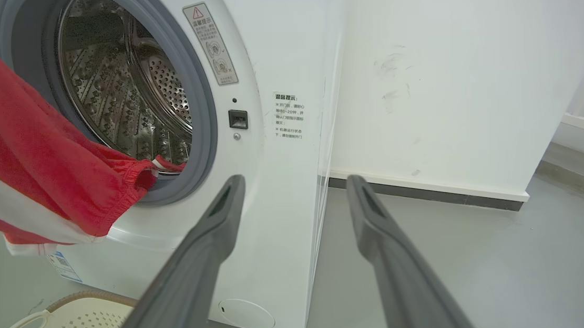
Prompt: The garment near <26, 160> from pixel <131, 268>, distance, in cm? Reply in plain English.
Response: The Euclidean distance from the garment near <26, 160> to pixel <131, 268> measures 35.1 cm.

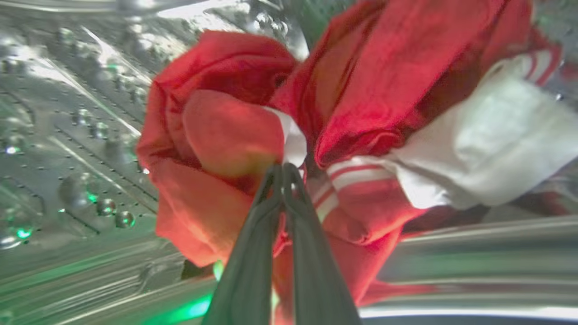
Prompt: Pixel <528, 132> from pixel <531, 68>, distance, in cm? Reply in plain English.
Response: The Euclidean distance from pixel <528, 132> to pixel <531, 68> measures 3.2 cm.

